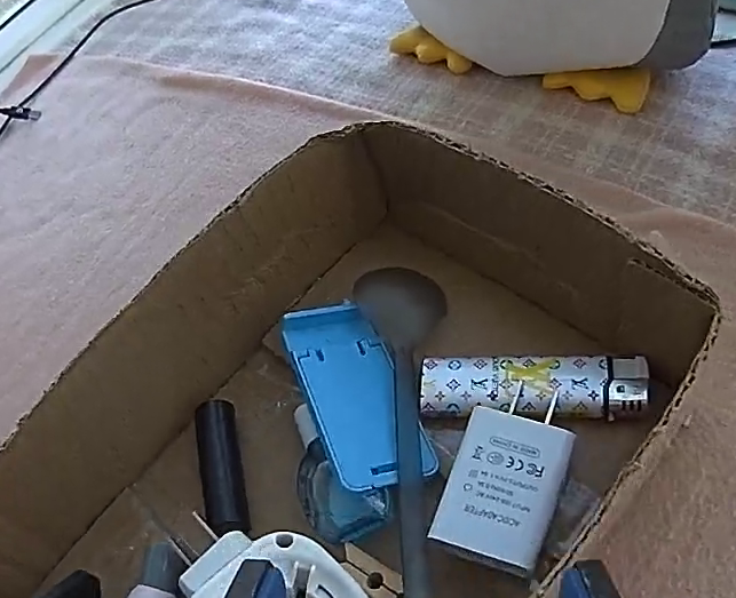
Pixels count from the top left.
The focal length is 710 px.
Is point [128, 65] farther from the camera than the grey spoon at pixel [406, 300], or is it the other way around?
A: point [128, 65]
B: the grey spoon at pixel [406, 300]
A

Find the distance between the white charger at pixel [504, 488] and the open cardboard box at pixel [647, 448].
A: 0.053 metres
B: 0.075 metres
A

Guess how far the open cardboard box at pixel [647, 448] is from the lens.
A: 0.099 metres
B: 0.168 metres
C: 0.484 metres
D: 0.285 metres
B

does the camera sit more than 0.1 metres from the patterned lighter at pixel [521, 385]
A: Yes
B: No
A

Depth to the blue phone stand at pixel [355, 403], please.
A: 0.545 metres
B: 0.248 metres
B

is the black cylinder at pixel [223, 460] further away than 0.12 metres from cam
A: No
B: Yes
B

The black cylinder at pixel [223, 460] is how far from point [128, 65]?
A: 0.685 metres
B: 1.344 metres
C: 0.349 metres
C

